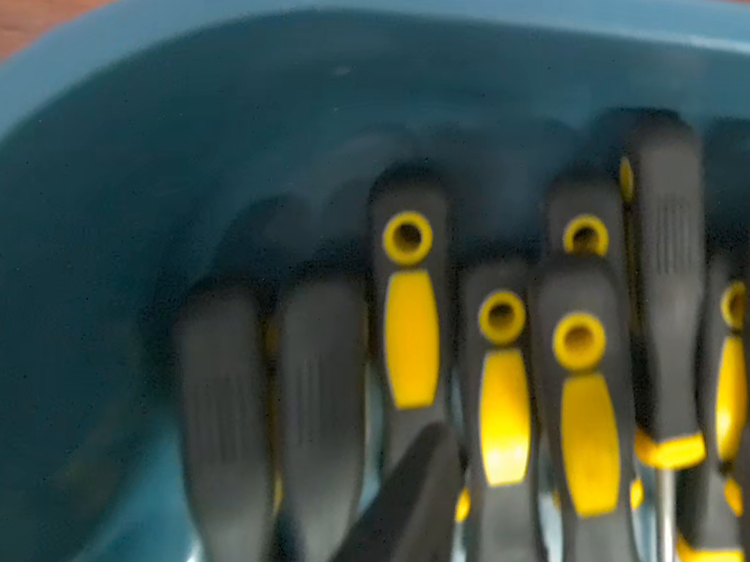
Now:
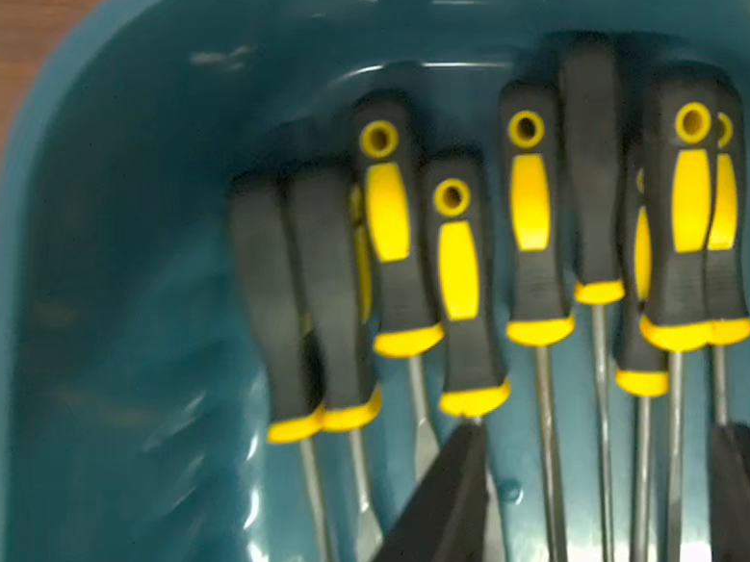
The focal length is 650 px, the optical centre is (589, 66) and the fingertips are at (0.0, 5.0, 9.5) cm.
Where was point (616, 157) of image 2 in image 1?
[699, 276]
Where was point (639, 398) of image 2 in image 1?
out of view
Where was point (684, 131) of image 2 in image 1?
out of view
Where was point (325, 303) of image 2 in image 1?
[310, 474]
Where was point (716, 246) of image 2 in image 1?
out of view
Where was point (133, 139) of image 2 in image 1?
[50, 249]
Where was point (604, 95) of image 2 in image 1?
[688, 196]
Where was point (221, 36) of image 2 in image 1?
[200, 90]
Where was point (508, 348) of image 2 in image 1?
[553, 520]
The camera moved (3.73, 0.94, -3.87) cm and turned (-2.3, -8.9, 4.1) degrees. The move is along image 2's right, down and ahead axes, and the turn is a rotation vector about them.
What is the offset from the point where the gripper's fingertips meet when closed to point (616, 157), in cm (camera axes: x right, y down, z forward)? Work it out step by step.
Same point in image 1: (699, 276)
Lens distortion: small
Corrected for the turn = (699, 276) rotated by (2.3, 8.9, -4.1) degrees = (819, 243)
Disparity in x = 819 - 616 = 203 px
Pixels from centre = 819 - 589 = 230 px
Depth = (focal length * move right - pixels from centre * move ahead) / disparity = (650 * 3.73 - 230 * (-3.87)) / 203 = (2424.5 - (-890.1)) / 203 = 3314.6 / 203 = 16.3 cm
Right of the camera ≈ 0.7 cm
Down from the camera ≈ 2.1 cm
From the fingertips = (right, down, depth) - fingertips = (0.7, 2.1, 16.3) - (0.0, 5.0, 9.5) = (0.7, -2.9, 6.8) cm
Would the fingertips close on that exact spot? no
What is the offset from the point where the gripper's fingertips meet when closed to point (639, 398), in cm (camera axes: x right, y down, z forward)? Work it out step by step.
Same point in image 1: out of view, so can't triangulate
Depth by eye ≈ 16.9 cm
Right of the camera ≈ 1.3 cm
Down from the camera ≈ 8.0 cm
From the fingertips = (right, down, depth) - fingertips = (1.3, 8.0, 16.9) - (0.0, 5.0, 9.5) = (1.3, 3.0, 7.4) cm
Would the fingertips close on that exact spot? no
